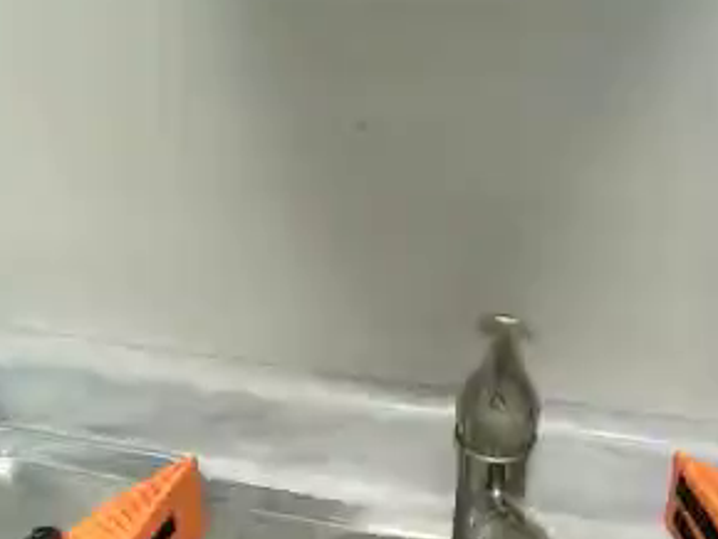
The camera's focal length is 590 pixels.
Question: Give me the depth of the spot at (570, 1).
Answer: 311 millimetres

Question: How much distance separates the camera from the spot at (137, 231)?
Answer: 474 millimetres

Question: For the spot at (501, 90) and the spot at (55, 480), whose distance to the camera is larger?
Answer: the spot at (55, 480)

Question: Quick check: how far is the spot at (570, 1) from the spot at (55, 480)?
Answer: 544 millimetres

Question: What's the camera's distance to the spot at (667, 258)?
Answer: 354 millimetres

